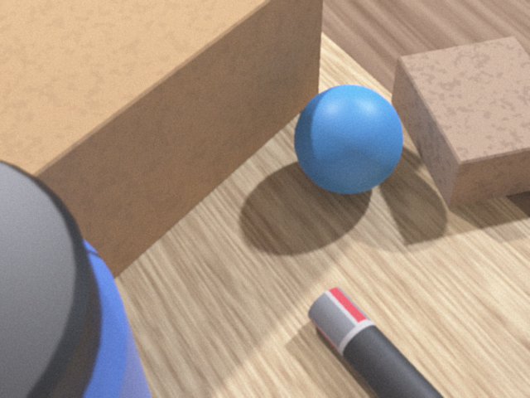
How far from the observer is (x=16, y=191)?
0.423 ft

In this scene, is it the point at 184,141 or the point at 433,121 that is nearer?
the point at 184,141

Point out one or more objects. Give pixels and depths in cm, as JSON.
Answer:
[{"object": "ball", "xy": [348, 138], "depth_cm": 25.5}]

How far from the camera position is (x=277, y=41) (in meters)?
0.271

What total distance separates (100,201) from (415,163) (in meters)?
0.127

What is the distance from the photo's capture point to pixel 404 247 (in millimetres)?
268

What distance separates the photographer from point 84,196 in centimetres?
22.5

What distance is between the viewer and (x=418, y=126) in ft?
0.952

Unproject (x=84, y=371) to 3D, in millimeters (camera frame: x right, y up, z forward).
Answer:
(-28, -27, 116)

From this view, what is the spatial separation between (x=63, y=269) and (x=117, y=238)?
0.436ft

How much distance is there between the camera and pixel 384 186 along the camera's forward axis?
11.26 inches

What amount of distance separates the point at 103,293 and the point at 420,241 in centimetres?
15.8

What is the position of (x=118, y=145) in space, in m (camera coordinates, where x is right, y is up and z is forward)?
(-0.044, 0.016, 0.226)

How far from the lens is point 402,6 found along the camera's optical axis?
0.362 m

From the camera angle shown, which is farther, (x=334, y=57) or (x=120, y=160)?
(x=334, y=57)

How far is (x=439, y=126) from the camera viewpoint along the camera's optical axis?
0.271 m

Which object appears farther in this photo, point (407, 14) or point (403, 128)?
point (407, 14)

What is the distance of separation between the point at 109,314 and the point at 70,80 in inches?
4.52
